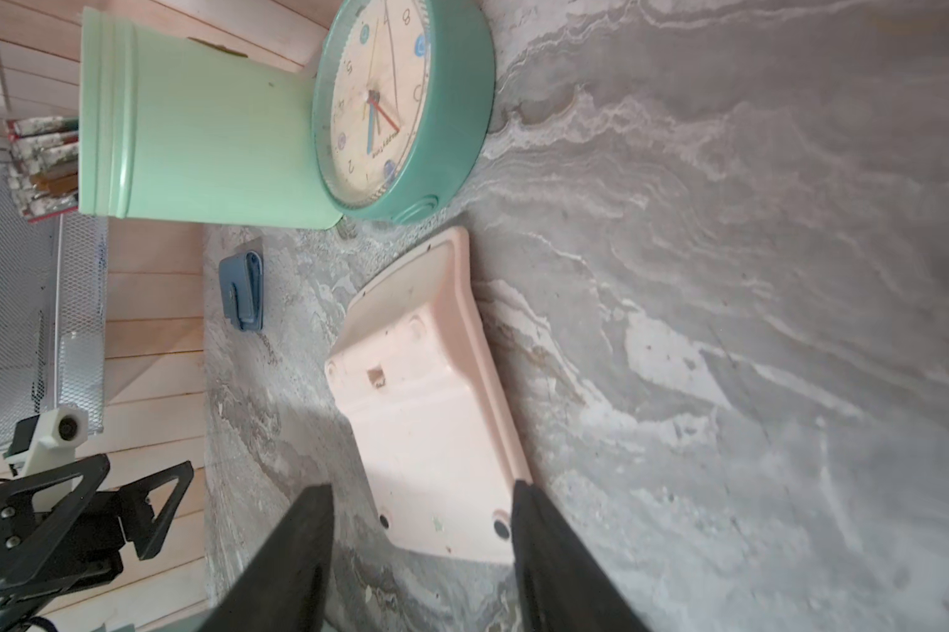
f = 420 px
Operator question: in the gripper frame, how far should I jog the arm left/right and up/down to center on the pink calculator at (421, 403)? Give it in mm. 4 mm left; 59 mm down
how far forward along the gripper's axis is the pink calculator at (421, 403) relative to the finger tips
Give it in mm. approximately 93 mm
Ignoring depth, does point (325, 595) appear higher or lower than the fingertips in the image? lower
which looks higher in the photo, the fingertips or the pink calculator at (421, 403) the pink calculator at (421, 403)
